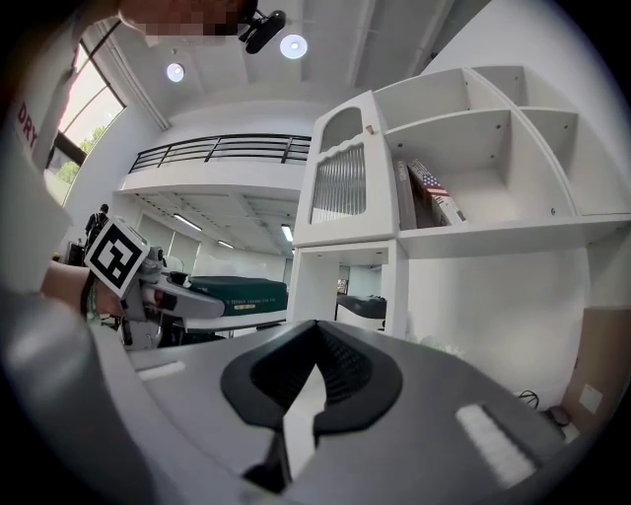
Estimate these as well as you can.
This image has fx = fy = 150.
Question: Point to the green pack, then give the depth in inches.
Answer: <236, 294>, 7.3 inches

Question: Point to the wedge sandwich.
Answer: I don't see the wedge sandwich anywhere in the frame.

